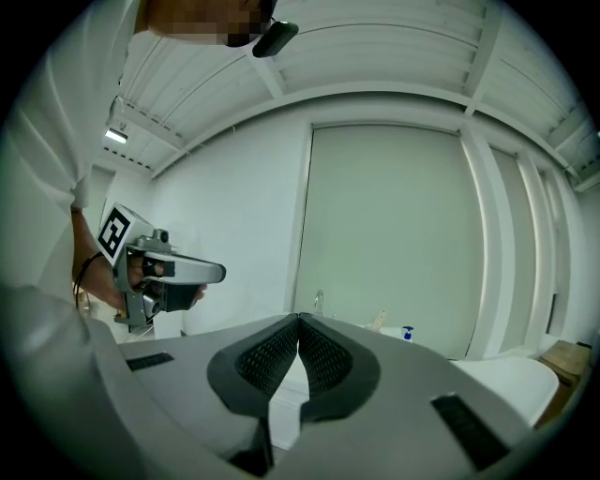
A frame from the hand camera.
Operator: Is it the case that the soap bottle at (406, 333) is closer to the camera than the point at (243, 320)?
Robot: yes
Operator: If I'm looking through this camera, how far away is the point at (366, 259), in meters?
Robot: The point at (366, 259) sits about 0.945 m away.
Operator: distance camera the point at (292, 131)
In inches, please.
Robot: Depth: 45.9 in.
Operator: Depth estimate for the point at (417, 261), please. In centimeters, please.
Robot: That's 83.3 cm.
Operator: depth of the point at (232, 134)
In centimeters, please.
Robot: 149.4 cm.
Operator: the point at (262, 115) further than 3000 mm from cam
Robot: no
